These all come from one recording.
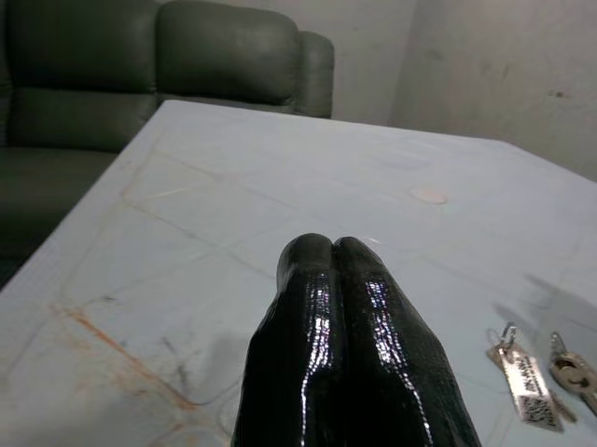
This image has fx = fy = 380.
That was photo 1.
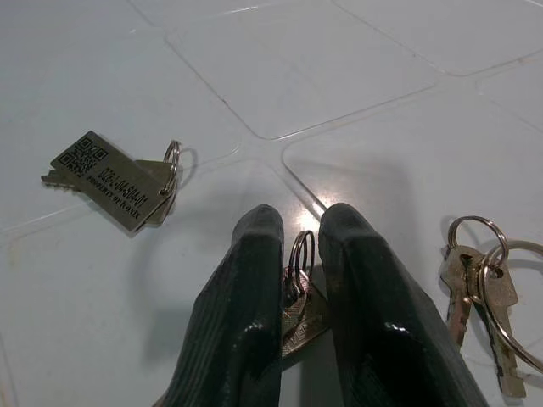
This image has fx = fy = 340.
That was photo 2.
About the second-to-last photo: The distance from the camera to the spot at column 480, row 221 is 42.3cm.
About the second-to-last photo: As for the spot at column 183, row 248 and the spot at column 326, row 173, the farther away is the spot at column 326, row 173.
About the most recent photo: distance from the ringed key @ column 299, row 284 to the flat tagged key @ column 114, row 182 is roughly 7.5cm
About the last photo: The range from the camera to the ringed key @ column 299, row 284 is 11.4cm.
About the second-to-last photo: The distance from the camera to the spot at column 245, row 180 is 43.0cm.
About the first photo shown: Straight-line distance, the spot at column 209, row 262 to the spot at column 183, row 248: 2.7cm.
